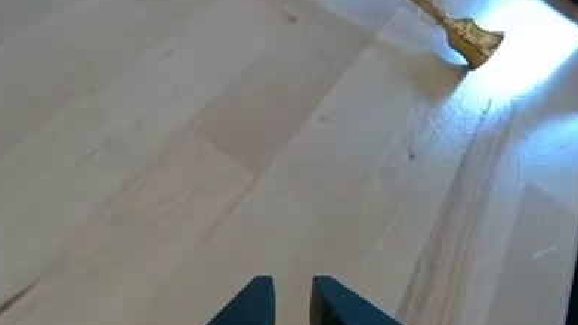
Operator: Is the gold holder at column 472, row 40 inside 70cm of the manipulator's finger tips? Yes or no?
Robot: yes
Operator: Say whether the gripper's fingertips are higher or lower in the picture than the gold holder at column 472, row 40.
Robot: lower
